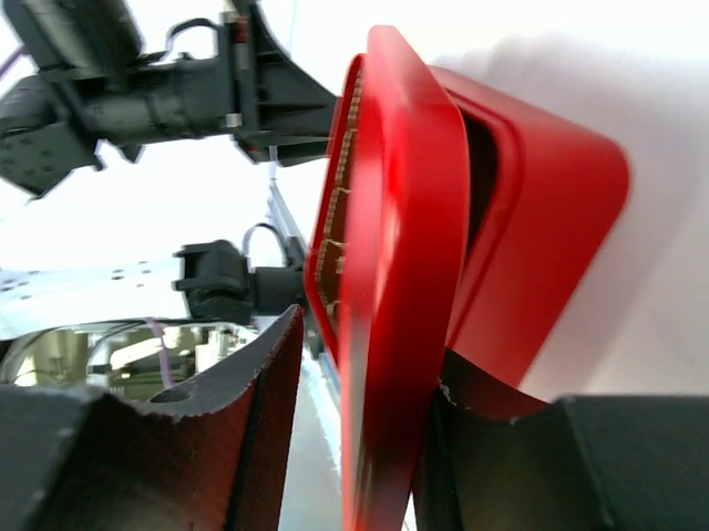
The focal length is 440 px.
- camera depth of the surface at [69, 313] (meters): 0.453
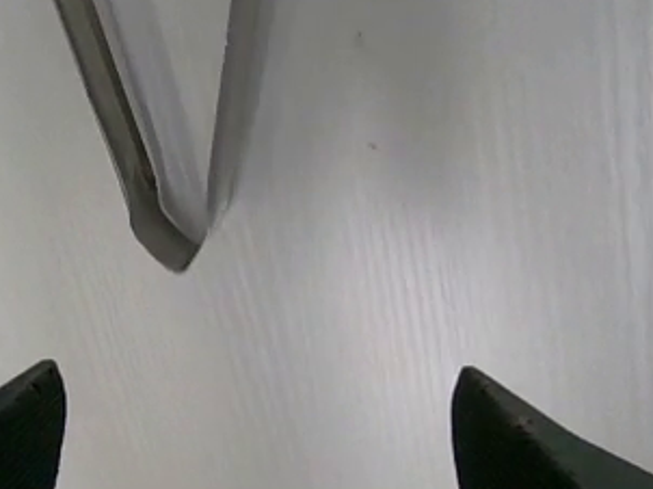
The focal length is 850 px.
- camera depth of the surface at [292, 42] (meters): 0.232
